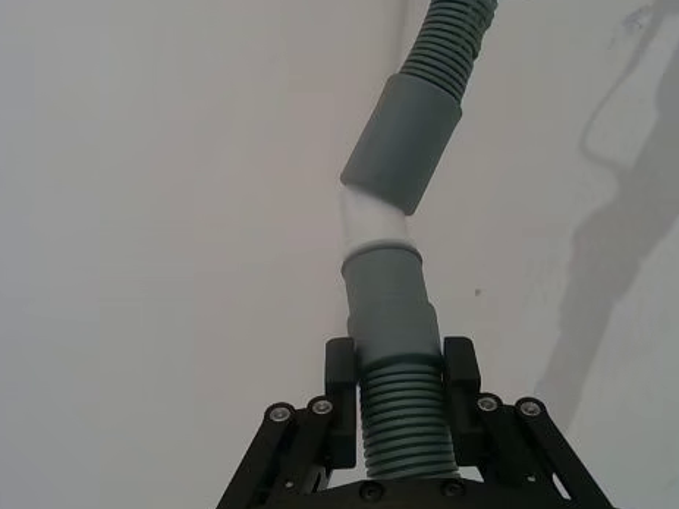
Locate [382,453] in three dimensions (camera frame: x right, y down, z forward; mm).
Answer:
(11, 50, 141)

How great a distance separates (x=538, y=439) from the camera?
0.441 ft

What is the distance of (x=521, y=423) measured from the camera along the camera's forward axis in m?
0.139

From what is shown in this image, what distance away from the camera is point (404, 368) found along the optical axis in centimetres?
14.9

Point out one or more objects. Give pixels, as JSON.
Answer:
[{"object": "white worktop", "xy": [101, 225]}]

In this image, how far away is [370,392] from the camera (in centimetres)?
14.9

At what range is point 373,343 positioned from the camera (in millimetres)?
154

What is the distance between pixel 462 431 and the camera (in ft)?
0.444

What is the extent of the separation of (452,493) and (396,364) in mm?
47

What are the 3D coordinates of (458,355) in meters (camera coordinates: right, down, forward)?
(0.031, 0.027, 0.149)

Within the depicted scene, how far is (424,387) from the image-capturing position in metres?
0.147

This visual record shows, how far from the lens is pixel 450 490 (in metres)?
0.107
